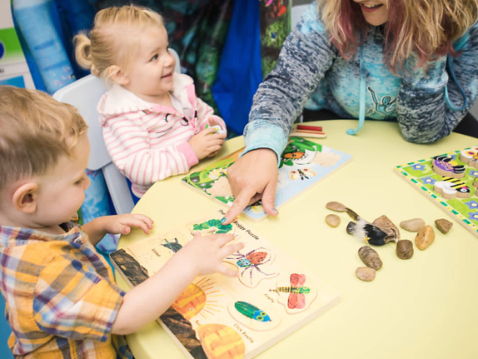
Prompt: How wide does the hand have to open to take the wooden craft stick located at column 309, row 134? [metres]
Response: 0.01 metres

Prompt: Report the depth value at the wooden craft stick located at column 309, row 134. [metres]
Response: 1.20 metres

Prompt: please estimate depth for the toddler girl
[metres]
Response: 1.27 metres

